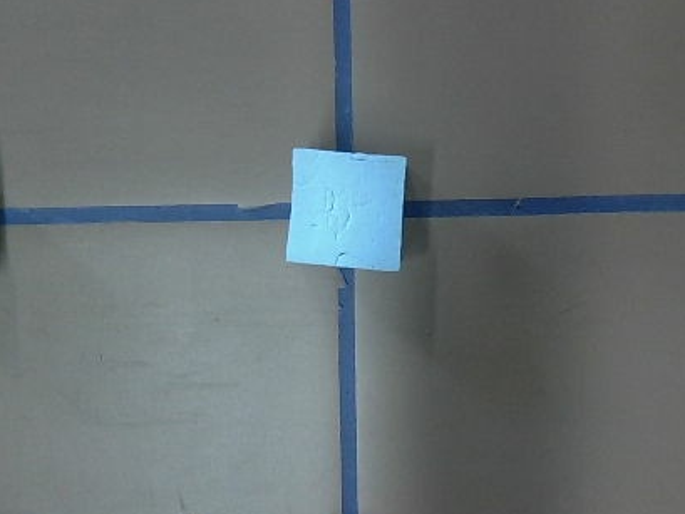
### Estimate depth: the surface at (x=119, y=113). (in cm) No need to be exact. Tell me briefly.
That's 46 centimeters.

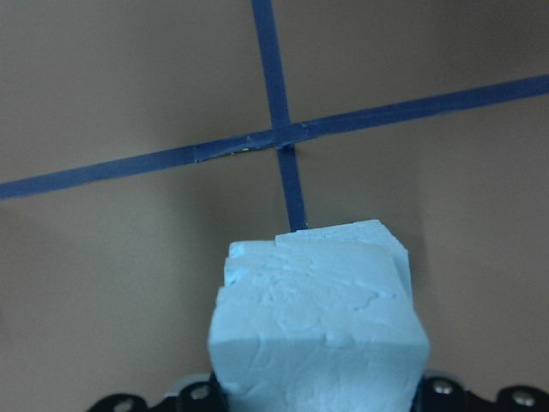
### Estimate depth: the surface at (x=283, y=63). (in cm) No need to be exact. Tell me briefly.
That's 21 centimeters.

